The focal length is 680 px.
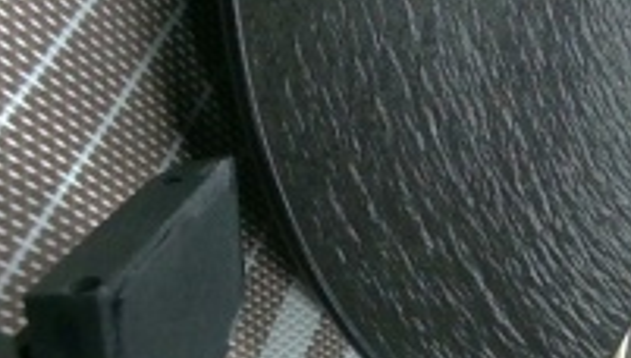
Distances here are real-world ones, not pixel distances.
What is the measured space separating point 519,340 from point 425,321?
0.134 ft

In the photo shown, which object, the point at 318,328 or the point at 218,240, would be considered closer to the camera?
the point at 218,240

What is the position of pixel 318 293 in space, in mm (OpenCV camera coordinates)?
(1, 20, 122)

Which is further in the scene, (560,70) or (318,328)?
(560,70)

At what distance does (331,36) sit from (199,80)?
0.087ft

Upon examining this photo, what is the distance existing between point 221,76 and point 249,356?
5.5 centimetres

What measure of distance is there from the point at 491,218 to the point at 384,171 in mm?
45

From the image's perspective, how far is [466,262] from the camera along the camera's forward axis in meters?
0.17

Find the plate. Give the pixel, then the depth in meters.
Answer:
(447, 54), 0.169 meters

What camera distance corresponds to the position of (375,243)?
0.14m

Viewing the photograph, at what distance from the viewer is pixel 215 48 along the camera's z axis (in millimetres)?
134

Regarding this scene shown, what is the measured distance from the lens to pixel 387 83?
15.1 cm

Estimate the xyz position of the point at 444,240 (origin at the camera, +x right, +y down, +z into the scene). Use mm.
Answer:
(31, 15, 160)

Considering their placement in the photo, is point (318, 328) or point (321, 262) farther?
point (318, 328)

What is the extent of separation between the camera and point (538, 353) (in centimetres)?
17.8

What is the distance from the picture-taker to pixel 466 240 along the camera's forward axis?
167 mm

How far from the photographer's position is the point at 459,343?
0.15 metres

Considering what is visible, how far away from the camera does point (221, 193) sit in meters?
0.10
